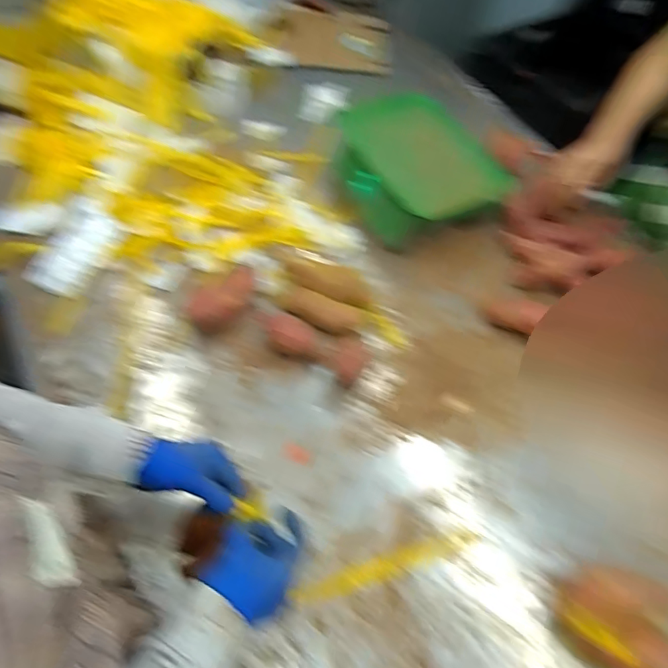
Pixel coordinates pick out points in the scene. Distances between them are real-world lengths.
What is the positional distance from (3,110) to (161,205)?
1.307 ft

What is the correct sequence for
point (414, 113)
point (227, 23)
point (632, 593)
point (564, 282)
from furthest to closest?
1. point (227, 23)
2. point (414, 113)
3. point (564, 282)
4. point (632, 593)

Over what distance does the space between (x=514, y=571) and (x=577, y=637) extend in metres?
0.089

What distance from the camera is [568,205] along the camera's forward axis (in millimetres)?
896

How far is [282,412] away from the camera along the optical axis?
67.4 cm

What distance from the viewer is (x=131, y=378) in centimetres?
67.5

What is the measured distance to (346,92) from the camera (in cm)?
103.4

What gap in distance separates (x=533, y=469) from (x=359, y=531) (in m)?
0.254

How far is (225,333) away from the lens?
72.0 centimetres

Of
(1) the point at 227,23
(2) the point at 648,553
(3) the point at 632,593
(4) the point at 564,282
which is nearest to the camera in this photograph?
(3) the point at 632,593

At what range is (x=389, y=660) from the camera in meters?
0.534

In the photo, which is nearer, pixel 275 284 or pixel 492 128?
pixel 275 284

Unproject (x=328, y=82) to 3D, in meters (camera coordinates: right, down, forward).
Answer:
(-0.013, -0.554, 1.068)

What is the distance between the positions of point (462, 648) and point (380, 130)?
831mm

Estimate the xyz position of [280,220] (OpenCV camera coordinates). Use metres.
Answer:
(-0.093, -0.196, 0.835)

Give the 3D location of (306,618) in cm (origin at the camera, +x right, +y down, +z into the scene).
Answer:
(-3.1, 32.1, 54.8)

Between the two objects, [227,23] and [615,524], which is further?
[227,23]

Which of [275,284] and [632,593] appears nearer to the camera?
[632,593]

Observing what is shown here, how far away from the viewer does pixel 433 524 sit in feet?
2.012

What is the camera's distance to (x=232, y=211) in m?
0.834

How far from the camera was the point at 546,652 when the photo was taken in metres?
0.551

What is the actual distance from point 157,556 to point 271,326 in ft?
1.051

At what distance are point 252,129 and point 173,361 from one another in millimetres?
520
